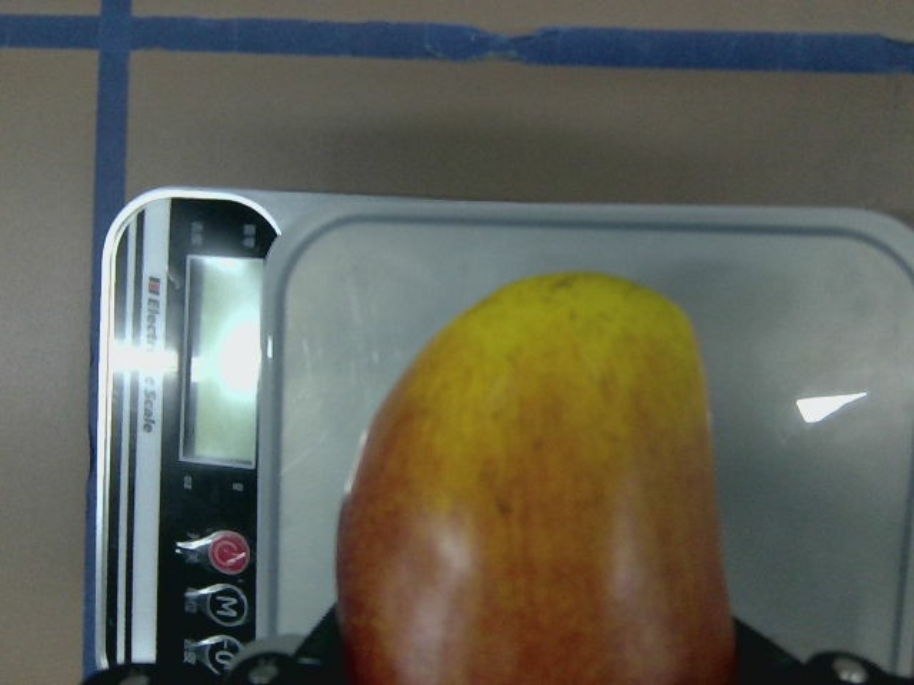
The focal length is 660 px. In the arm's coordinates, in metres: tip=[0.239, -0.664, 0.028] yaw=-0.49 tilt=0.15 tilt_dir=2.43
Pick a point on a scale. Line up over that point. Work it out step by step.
Scale: pixel (264, 314)
Spot straight below the gripper: (518, 539)
Error right in the image ~ -0.060 m
Error up in the image ~ 0.066 m
Image right, in the arm's axes = (cos(yaw), sin(yaw)) = (cos(-0.49), sin(-0.49)) = (0.882, -0.471)
Image up, in the arm's axes = (-sin(yaw), cos(yaw)) = (0.471, 0.882)
Move = error right * image right + error up * image up = -0.060 * (0.882, -0.471) + 0.066 * (0.471, 0.882) = (-0.022, 0.086) m
New position = tip + move = (0.239, -0.664) + (-0.022, 0.086) = (0.217, -0.578) m
Distance to move = sqrt((-0.022)**2 + 0.086**2) = 0.089 m
Lined up to begin with (within 0.02 m)? 0.089 >= 0.02, so no
